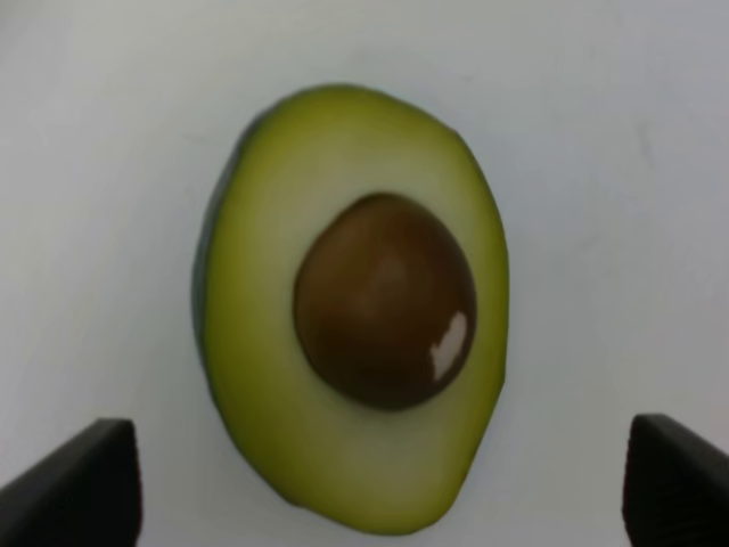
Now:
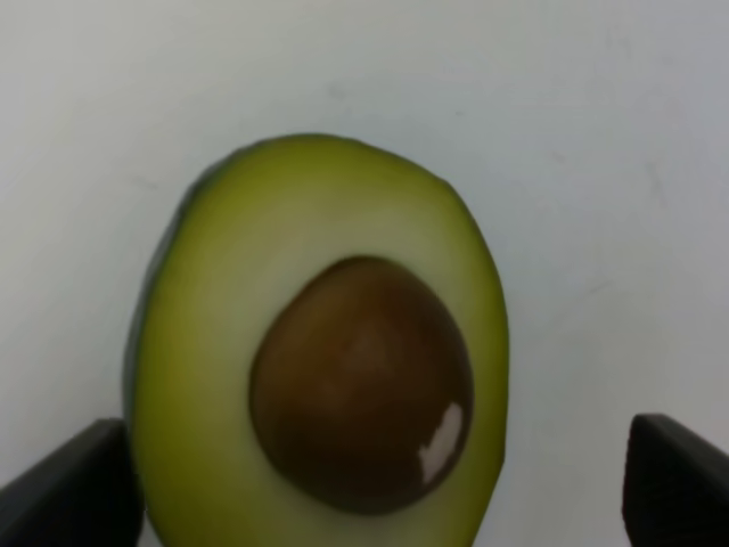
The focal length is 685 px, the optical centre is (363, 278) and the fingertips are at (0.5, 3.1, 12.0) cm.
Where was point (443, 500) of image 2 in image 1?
[451, 402]
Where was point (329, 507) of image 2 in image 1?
[356, 402]
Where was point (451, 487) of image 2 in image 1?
[457, 391]
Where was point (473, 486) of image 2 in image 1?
[478, 397]
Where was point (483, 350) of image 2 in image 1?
[487, 283]
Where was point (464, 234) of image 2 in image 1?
[470, 178]
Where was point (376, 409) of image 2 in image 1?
[396, 314]
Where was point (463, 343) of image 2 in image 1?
[468, 267]
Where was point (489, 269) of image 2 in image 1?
[491, 209]
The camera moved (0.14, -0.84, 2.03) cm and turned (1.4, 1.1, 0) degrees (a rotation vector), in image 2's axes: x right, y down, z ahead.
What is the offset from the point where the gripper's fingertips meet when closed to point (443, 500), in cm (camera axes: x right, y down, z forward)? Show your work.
Match in image 1: (451, 402)
Lens distortion: small
With the camera's turn undone = (451, 402) rotated by (-1.4, -1.1, 0) degrees = (438, 419)
Parallax in y = 419 - 500 = -81 px
Pixels from centre = 419 - 278 = 141 px
Depth = (focal length * move down - pixels from centre * move ahead) / parallax = (685 * (-0.84) - 141 * 2.03) / (-81) = (-575.4 - 286.23) / (-81) = -861.63 / (-81) = 10.6 cm
Right of the camera = (x - centre x) * depth / focal length = (443 - 363) * 10.6 / 685 = 1.2 cm
Down from the camera = (y - centre y) * depth / focal length = (500 - 278) * 10.6 / 685 = 3.4 cm
Offset = (right, down, depth) - fingertips = (1.2, 3.4, 10.6) - (0.5, 3.1, 12.0) = (0.7, 0.3, -1.4) cm
Between the fingers? yes
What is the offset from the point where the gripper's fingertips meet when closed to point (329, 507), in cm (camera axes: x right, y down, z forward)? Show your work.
Match in image 1: (356, 402)
Lens distortion: small
With the camera's turn undone = (356, 402) rotated by (-1.4, -1.1, 0) degrees = (343, 419)
Parallax in y = 419 - 507 = -88 px
Pixels from centre = 419 - 278 = 141 px
Depth = (focal length * move down - pixels from centre * move ahead) / parallax = (685 * (-0.84) - 141 * 2.03) / (-88) = (-575.4 - 286.23) / (-88) = -861.63 / (-88) = 9.8 cm
Right of the camera = (x - centre x) * depth / focal length = (329 - 363) * 9.8 / 685 = -0.5 cm
Down from the camera = (y - centre y) * depth / focal length = (507 - 278) * 9.8 / 685 = 3.3 cm
Offset = (right, down, depth) - fingertips = (-0.5, 3.3, 9.8) - (0.5, 3.1, 12.0) = (-1.0, 0.2, -2.2) cm
Between the fingers? yes
